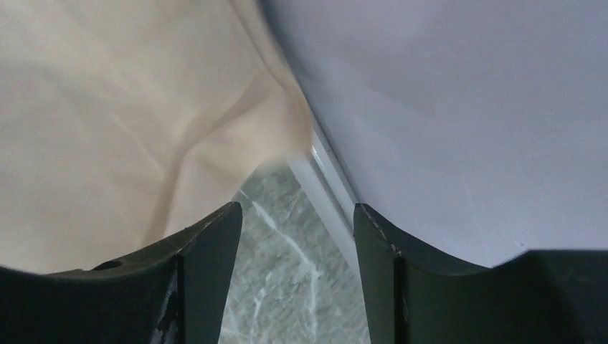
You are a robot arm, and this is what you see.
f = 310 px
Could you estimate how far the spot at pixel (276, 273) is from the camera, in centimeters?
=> 26.6 cm
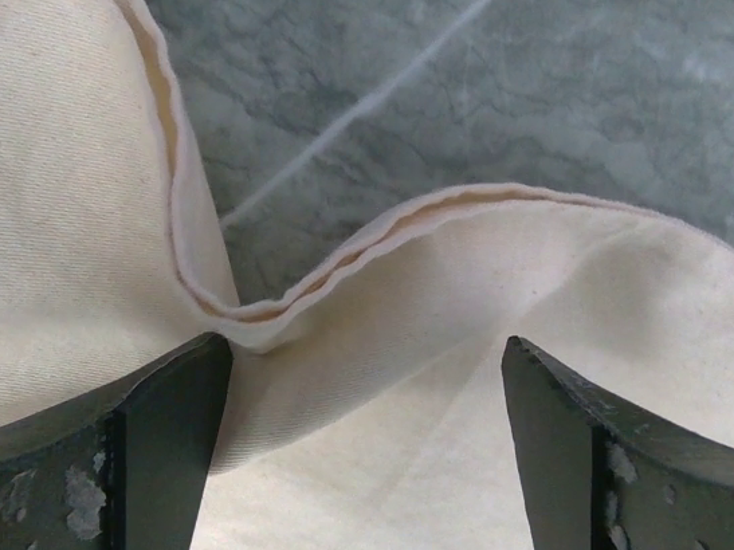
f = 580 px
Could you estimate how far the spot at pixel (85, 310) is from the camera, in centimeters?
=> 14.2 cm
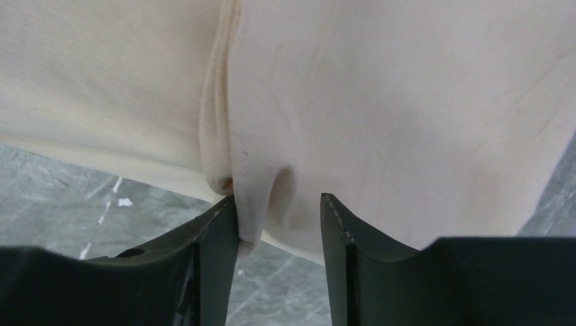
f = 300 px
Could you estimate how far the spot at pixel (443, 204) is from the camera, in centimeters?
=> 24.5 cm
